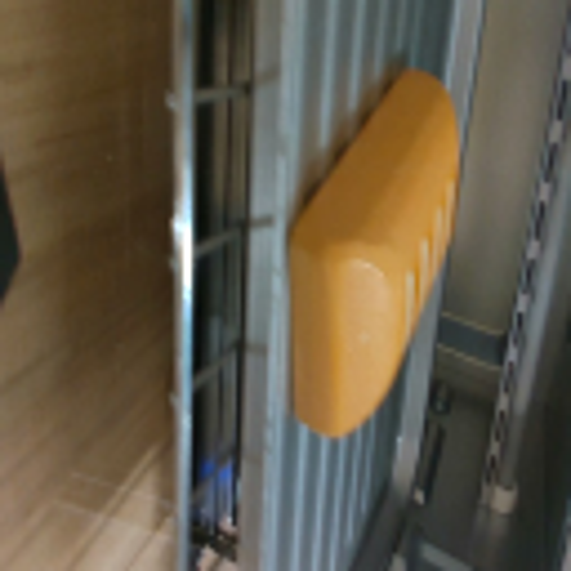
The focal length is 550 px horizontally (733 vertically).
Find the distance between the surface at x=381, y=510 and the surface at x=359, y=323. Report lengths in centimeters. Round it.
About 19 centimeters
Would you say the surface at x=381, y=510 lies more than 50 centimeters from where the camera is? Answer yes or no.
No
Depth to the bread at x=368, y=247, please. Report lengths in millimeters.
About 144 millimeters
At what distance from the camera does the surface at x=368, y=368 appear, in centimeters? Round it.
About 15 centimeters
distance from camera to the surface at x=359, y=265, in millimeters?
About 143 millimeters
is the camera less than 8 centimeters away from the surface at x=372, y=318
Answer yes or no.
No
